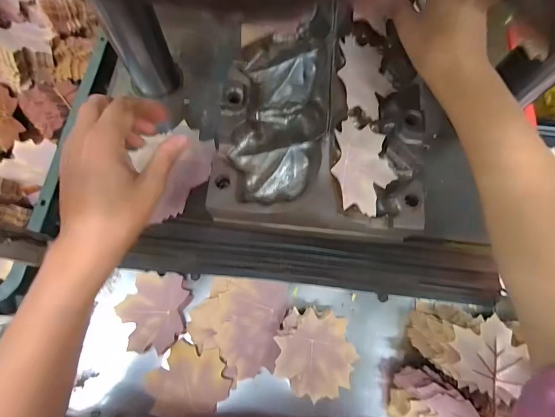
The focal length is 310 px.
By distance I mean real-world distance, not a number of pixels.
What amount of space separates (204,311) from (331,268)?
168 mm

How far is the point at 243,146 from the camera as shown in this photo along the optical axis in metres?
0.29

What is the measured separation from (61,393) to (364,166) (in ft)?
0.98

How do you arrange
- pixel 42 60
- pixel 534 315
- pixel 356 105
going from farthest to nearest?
pixel 42 60 → pixel 356 105 → pixel 534 315

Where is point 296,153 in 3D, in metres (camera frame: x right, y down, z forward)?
(0.016, -0.047, 0.264)

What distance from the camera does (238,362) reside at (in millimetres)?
371

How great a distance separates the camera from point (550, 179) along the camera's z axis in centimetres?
20.0

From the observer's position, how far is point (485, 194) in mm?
234

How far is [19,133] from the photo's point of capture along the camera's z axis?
47.0 cm

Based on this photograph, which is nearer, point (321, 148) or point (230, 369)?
point (321, 148)

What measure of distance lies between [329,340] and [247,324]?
0.10m

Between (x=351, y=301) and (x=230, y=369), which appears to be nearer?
(x=230, y=369)

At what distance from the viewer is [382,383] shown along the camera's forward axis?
383 mm

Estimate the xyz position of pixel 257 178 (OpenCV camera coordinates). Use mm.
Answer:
(-17, -26, 276)

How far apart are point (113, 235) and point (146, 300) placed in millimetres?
193

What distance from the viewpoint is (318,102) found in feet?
0.85

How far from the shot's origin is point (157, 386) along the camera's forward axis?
367mm

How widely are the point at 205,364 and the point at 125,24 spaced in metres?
0.37

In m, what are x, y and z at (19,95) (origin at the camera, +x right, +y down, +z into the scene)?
(-0.385, -0.168, 0.464)

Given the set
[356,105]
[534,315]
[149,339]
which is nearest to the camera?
[534,315]

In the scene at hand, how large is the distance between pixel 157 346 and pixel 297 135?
0.30 m

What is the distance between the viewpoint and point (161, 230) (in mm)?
351

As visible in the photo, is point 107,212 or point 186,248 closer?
point 107,212
